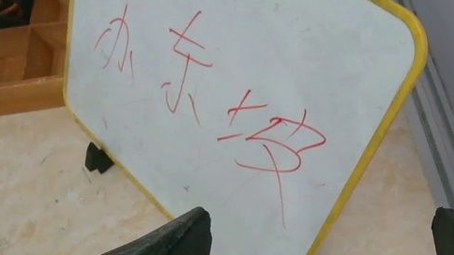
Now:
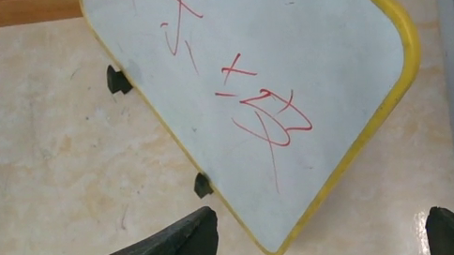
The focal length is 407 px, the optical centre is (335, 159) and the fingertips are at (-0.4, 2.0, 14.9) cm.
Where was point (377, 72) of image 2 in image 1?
[391, 68]
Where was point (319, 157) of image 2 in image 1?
[332, 170]
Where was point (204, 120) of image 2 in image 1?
[201, 173]
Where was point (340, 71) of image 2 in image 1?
[354, 77]
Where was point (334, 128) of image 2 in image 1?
[349, 134]
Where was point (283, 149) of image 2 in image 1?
[293, 174]
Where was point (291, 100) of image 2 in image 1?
[303, 120]
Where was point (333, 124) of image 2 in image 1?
[348, 130]
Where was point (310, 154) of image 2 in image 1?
[323, 169]
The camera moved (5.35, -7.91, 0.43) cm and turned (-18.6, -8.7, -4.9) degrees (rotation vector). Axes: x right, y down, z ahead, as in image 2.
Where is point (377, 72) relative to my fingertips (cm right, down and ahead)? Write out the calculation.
Match in image 1: (391, 68)
Lens distortion: small
Without the rotation = (391, 68) rotated by (18.6, 8.7, 4.9) degrees = (485, -85)
Parallax in y = -85 − 72 = -157 px
Pixels from centre = -85 − 159 = -244 px
Depth = (focal length × move down − pixels from centre × move ahead) / parallax = (407 × (-7.91) − (-244) × 0.43) / (-157) = (-3219.37 − (-104.92)) / (-157) = -3114.45 / (-157) = 19.8 cm
Right of the camera = (x − centre x) × depth / focal length = (377 − 335) × 19.8 / 407 = 2.0 cm
Down from the camera = (y − centre y) × depth / focal length = (72 − 159) × 19.8 / 407 = -4.2 cm
From the fingertips = (right, down, depth) − fingertips = (2.0, -4.2, 19.8) − (-0.4, 2.0, 14.9) = (2.4, -6.2, 4.9) cm
Between the fingers? no
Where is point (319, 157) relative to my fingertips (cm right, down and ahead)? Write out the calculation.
Match in image 1: (332, 170)
Lens distortion: small
Without the rotation = (332, 170) rotated by (18.6, 8.7, 4.9) degrees = (401, 36)
Parallax in y = 36 − 157 = -121 px
Pixels from centre = 36 − 159 = -123 px
Depth = (focal length × move down − pixels from centre × move ahead) / parallax = (407 × (-7.91) − (-123) × 0.43) / (-121) = (-3219.37 − (-52.89)) / (-121) = -3166.48 / (-121) = 26.2 cm
Right of the camera = (x − centre x) × depth / focal length = (319 − 335) × 26.2 / 407 = -1.0 cm
Down from the camera = (y − centre y) × depth / focal length = (157 − 159) × 26.2 / 407 = -0.1 cm
From the fingertips = (right, down, depth) − fingertips = (-1.0, -0.1, 26.2) − (-0.4, 2.0, 14.9) = (-0.6, -2.1, 11.3) cm
Between the fingers? no
